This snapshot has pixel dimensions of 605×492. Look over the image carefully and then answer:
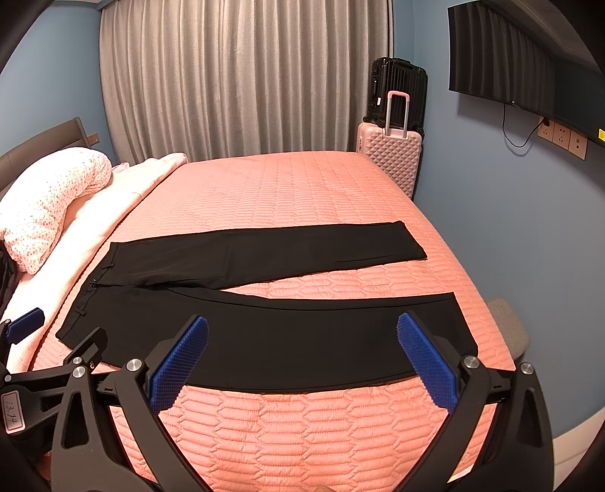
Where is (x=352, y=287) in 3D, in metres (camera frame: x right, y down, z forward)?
(0.112, 0.087, 0.498)

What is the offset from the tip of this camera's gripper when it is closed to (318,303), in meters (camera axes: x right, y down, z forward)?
(0.033, 0.076, 0.330)

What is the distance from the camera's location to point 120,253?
58.7 cm

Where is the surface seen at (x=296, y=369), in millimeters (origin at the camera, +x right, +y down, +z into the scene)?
(-9, 205, 354)

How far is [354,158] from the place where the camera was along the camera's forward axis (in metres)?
1.188

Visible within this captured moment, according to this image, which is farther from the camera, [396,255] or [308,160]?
[308,160]

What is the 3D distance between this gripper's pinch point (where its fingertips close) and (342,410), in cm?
28.6

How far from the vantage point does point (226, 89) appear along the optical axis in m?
1.341

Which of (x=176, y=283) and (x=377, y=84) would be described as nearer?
(x=176, y=283)

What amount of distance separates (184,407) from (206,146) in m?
1.864

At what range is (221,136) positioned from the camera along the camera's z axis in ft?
5.302

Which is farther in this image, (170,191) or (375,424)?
(170,191)

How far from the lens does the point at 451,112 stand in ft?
3.190

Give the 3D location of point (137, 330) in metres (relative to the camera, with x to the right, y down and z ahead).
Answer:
(-0.361, 0.182, 0.392)

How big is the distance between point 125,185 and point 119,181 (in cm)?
14.0

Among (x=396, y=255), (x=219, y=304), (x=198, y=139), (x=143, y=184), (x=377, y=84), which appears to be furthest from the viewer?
(x=198, y=139)

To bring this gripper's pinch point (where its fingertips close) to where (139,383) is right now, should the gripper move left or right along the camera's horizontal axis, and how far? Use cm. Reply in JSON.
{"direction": "left", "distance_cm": 5.9}

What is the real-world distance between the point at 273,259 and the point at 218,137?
154.0 cm

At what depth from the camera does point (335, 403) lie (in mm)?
309

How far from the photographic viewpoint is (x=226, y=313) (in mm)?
441

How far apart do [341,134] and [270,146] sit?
56.0 centimetres

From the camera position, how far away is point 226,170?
3.580 feet

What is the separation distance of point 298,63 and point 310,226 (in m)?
1.392

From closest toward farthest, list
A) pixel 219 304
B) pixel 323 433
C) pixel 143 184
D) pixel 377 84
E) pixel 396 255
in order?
1. pixel 323 433
2. pixel 219 304
3. pixel 396 255
4. pixel 143 184
5. pixel 377 84

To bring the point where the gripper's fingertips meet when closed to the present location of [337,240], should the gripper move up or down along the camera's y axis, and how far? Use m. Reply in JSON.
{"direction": "up", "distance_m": 0.058}

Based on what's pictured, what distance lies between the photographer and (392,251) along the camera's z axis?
584 mm

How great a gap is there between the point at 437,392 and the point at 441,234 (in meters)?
1.509
